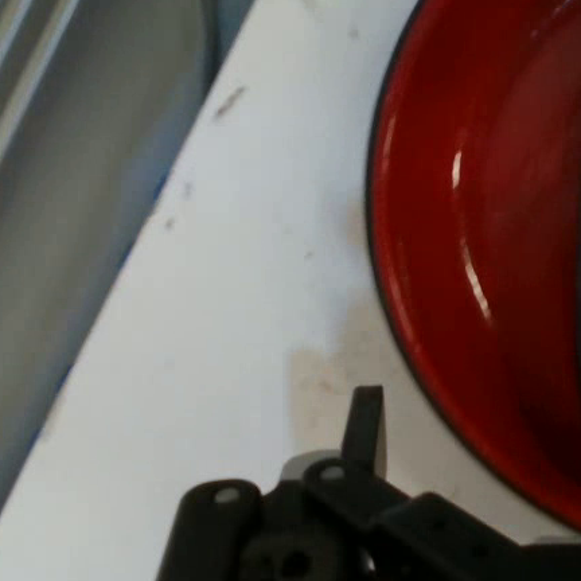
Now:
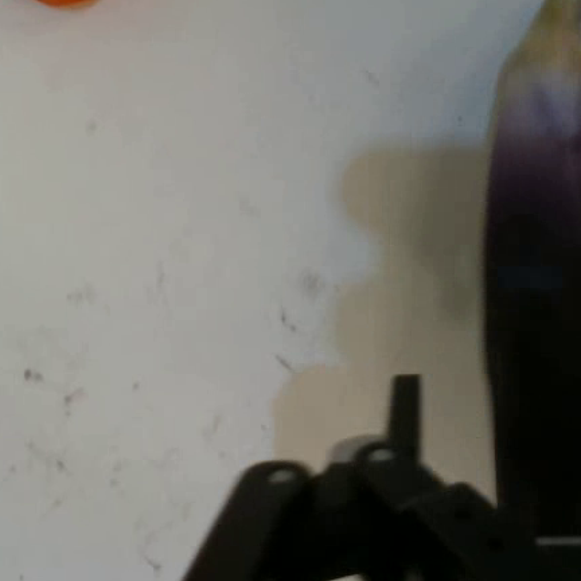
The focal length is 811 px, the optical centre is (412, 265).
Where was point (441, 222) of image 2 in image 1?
out of view
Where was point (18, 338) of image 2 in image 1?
out of view
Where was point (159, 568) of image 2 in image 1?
out of view
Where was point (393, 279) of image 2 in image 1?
out of view
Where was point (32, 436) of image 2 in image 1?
out of view
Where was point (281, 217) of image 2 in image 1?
out of view
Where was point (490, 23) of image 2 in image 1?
out of view
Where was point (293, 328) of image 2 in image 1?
out of view
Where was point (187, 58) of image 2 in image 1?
out of view
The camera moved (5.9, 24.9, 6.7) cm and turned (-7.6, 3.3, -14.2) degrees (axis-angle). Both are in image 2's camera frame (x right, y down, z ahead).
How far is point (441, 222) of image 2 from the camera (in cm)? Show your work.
Same point in image 1: out of view, so can't triangulate
Estimated depth ≈ 24.1 cm
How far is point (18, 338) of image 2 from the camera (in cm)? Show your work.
Same point in image 1: out of view, so can't triangulate
Estimated depth ≈ 26.9 cm
